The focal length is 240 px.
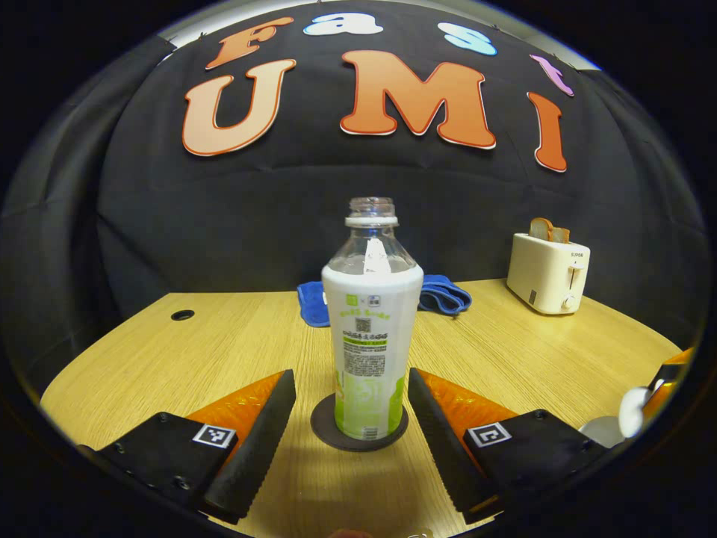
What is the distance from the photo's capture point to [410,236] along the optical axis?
509 mm

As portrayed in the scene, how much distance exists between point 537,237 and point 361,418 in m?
0.56

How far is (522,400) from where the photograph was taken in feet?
0.60

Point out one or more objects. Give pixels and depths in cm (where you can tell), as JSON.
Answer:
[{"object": "water bottle", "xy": [371, 321]}, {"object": "coaster", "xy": [346, 439], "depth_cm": 15.2}]

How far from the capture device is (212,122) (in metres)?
0.38

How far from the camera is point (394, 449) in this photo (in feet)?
0.50

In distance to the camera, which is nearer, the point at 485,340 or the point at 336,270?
the point at 336,270

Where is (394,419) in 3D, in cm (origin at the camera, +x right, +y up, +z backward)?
(3.0, -13.5, -15.2)

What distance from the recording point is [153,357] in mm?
246

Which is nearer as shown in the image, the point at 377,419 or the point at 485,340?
the point at 377,419

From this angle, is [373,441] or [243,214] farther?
[243,214]

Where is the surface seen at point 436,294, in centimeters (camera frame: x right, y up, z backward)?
(14.5, -5.2, -42.4)

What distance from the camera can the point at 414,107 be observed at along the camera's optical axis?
1.268 ft

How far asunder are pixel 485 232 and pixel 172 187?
775mm

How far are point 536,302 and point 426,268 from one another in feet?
0.90

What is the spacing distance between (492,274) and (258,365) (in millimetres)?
601

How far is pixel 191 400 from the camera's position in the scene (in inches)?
7.31

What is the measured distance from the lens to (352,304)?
0.12m
